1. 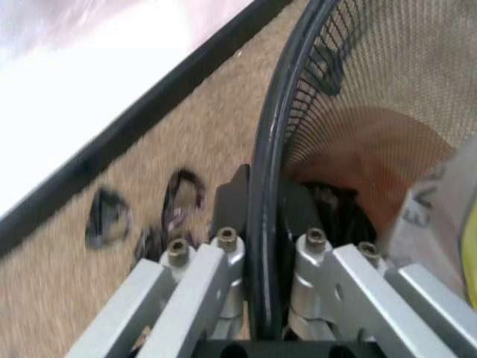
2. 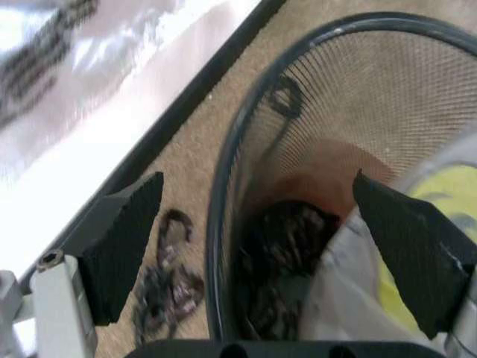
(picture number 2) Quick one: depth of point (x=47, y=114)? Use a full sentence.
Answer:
In camera coordinates, point (x=47, y=114) has a depth of 0.208 m.
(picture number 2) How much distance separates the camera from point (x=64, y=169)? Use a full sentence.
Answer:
Seen from the camera, point (x=64, y=169) lies at a depth of 0.244 m.
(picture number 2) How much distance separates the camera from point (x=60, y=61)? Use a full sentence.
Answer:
Point (x=60, y=61) is at a depth of 0.197 m.
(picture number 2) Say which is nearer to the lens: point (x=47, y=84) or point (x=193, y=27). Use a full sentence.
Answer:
Point (x=47, y=84) and point (x=193, y=27) differ in depth, and the closer of them is point (x=47, y=84).
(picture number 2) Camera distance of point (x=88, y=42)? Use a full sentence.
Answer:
The picture puts point (x=88, y=42) at a depth of 0.204 m.
